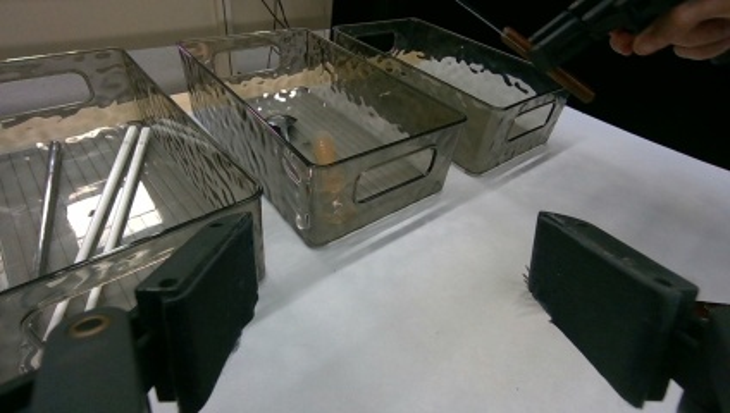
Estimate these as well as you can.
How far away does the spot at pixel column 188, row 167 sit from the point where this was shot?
Its depth is about 31.0 cm.
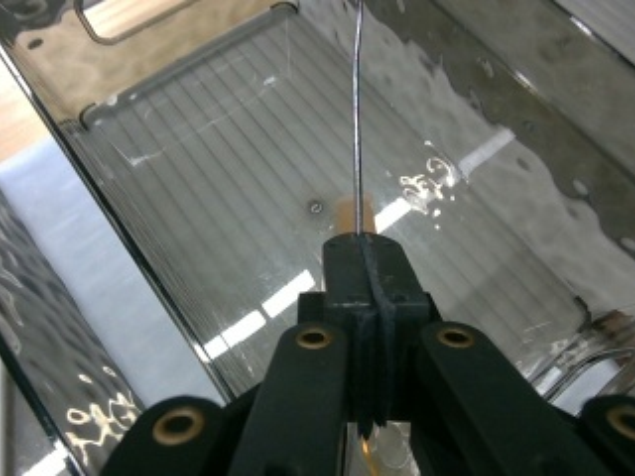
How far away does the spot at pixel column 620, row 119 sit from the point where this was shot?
Its depth is about 17.6 cm.
